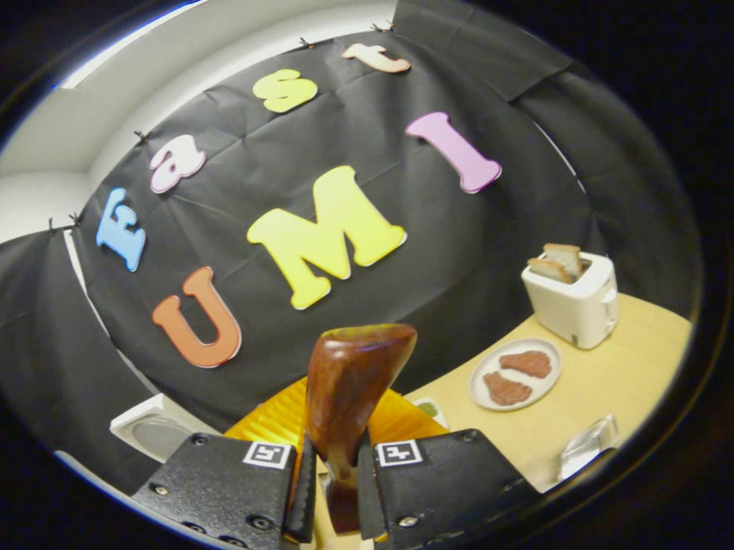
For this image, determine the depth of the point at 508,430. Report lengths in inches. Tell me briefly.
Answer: It's about 11.7 inches away.
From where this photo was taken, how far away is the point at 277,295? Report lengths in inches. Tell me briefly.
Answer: That's 24.5 inches.
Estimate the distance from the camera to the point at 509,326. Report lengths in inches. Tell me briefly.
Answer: I'd estimate 25.8 inches.
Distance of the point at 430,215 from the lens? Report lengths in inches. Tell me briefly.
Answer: It's roughly 24.9 inches from the lens.
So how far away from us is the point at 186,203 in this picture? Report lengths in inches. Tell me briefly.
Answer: Approximately 22.2 inches.
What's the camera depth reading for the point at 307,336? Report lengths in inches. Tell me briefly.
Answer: 24.6 inches or so.
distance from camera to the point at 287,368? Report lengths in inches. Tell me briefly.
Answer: 23.7 inches.
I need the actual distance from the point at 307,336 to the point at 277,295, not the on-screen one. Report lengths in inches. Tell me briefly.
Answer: Close to 5.9 inches.
